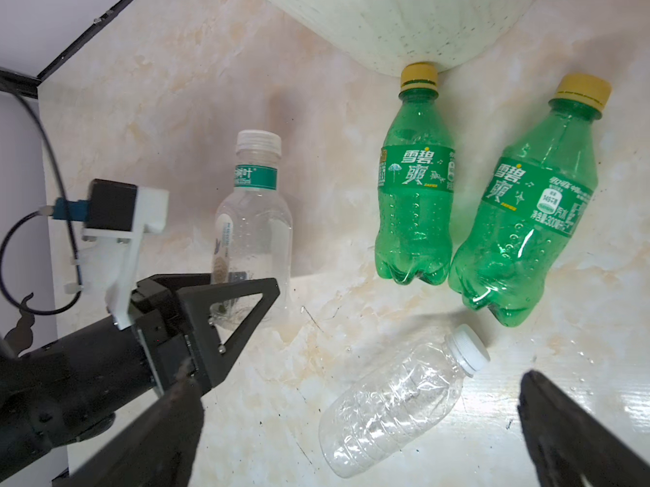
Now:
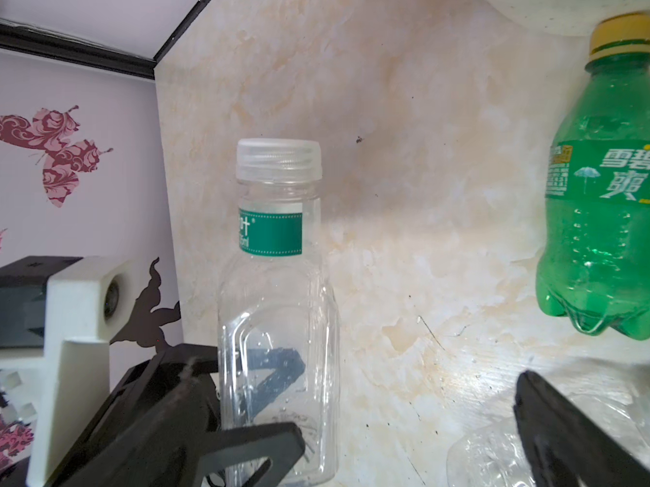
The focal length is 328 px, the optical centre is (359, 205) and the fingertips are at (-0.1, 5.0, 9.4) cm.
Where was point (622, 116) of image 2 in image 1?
[415, 129]
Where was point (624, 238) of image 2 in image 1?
[417, 211]
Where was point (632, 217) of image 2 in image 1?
[421, 196]
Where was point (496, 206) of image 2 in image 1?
[356, 204]
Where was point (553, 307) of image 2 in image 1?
[385, 270]
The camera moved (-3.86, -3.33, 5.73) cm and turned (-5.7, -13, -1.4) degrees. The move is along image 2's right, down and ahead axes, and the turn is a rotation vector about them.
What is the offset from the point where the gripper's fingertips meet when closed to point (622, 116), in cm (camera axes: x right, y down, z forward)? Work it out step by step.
In image 1: (415, 129)
Lens distortion: small
Without the rotation = (415, 129) rotated by (5.7, 13, 1.4) degrees = (502, 89)
Disparity in x = 502 - 622 = -120 px
Pixels from centre = 502 - 359 = 143 px
Depth = (focal length · move right - pixels from centre · move ahead) / disparity = (328 · (-3.86) - 143 · 5.73) / (-120) = (-1266.08 - 819.39) / (-120) = -2085.47 / (-120) = 17.4 cm
Right of the camera ≈ 14.0 cm
Down from the camera ≈ -4.4 cm
Offset = (right, down, depth) - fingertips = (14.0, -4.4, 17.4) - (-0.1, 5.0, 9.4) = (14.1, -9.4, 8.0) cm
Between the fingers? no
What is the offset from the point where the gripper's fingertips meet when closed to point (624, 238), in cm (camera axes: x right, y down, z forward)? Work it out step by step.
In image 1: (417, 211)
Lens distortion: small
Without the rotation = (417, 211) rotated by (5.7, 13, 1.4) degrees = (499, 180)
Disparity in x = 499 - 624 = -125 px
Pixels from centre = 499 - 359 = 140 px
Depth = (focal length · move right - pixels from centre · move ahead) / disparity = (328 · (-3.86) - 140 · 5.73) / (-125) = (-1266.08 - 802.2) / (-125) = -2068.28 / (-125) = 16.5 cm
Right of the camera = (x - centre x) · depth / focal length = (624 - 359) · 16.5 / 328 = 13.3 cm
Down from the camera = (y - centre y) · depth / focal length = (238 - 205) · 16.5 / 328 = 1.7 cm
Offset = (right, down, depth) - fingertips = (13.3, 1.7, 16.5) - (-0.1, 5.0, 9.4) = (13.4, -3.3, 7.1) cm
Between the fingers? no
